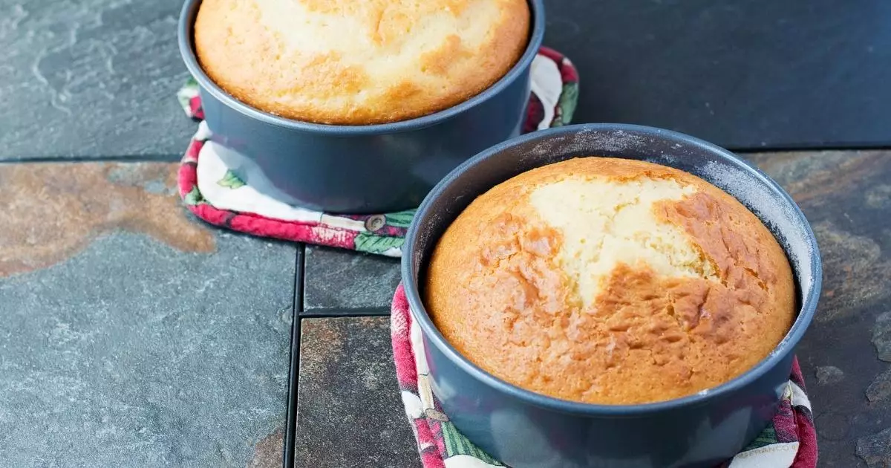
The longest side of the baked vanilla cake @ x=609, y=282 is approximately 18.5 cm.
